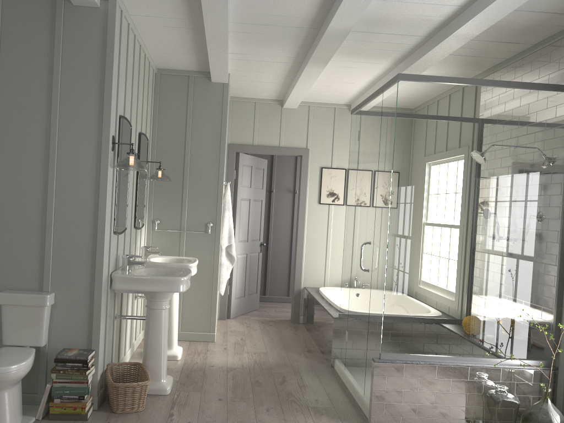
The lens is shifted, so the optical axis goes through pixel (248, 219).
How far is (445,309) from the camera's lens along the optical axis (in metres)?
3.27

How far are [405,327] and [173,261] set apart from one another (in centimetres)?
231

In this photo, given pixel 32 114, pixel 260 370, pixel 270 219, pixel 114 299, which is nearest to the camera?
pixel 32 114

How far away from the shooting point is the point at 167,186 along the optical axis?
16.5 feet

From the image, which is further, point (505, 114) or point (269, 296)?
point (269, 296)

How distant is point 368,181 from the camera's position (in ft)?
12.4

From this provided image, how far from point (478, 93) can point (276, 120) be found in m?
3.09

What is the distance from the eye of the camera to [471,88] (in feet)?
10.6

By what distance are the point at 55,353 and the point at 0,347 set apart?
14.2 inches

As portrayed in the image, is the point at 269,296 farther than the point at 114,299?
Yes

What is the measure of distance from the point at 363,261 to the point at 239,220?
2655mm

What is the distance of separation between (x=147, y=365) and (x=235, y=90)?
11.1ft

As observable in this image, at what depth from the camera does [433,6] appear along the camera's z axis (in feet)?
10.3

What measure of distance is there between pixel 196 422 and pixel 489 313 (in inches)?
82.2

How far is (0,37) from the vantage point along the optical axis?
3.19m

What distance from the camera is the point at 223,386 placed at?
12.6ft

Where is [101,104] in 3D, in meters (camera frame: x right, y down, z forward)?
(-0.97, -0.76, 3.23)

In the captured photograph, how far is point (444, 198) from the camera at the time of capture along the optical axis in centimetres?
325

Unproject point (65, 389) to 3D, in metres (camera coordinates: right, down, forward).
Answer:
(-1.16, 1.08, 3.08)

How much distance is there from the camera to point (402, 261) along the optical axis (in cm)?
325

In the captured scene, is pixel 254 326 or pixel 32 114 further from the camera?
pixel 254 326

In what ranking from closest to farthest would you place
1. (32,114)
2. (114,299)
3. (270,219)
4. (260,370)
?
(32,114) → (114,299) → (260,370) → (270,219)

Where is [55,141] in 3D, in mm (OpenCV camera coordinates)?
(-1268, -514, 3215)
